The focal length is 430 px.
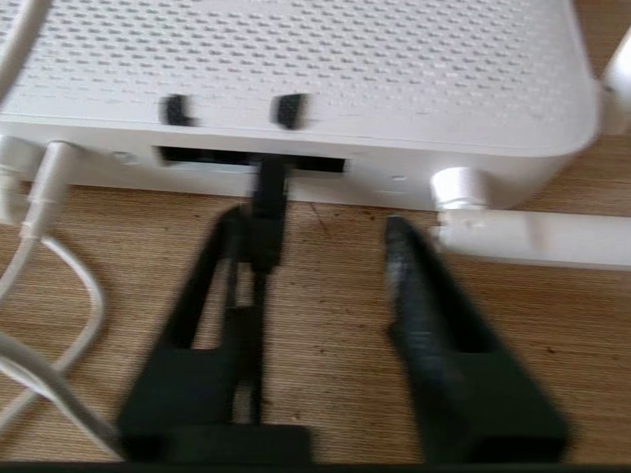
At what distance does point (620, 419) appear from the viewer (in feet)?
0.414

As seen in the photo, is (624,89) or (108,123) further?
(624,89)

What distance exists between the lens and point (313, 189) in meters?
0.140

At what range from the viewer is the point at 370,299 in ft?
0.451

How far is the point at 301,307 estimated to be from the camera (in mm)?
135

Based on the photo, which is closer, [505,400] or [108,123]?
[505,400]

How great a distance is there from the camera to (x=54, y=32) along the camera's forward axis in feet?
0.394

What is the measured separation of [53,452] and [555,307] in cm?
15.9

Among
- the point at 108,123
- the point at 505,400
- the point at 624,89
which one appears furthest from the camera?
the point at 624,89

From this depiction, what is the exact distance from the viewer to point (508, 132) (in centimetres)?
11.8

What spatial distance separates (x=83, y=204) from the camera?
5.68 inches

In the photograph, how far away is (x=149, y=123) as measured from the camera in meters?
0.111

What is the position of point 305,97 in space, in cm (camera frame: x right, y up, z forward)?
(-0.3, 3.8, 11.7)

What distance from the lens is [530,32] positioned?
0.423 feet

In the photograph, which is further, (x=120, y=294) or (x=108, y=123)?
(x=120, y=294)

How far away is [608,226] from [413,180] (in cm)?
5.5

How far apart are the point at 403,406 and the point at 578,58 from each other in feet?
0.374

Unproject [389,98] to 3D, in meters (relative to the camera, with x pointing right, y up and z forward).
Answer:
(0.020, 0.038, 0.119)

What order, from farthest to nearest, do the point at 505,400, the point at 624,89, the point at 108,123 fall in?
1. the point at 624,89
2. the point at 108,123
3. the point at 505,400

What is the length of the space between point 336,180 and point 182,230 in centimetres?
5.6

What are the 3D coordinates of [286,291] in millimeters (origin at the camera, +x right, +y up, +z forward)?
(-10, -18, 137)

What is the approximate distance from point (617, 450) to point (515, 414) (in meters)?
0.083

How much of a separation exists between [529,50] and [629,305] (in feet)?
0.282
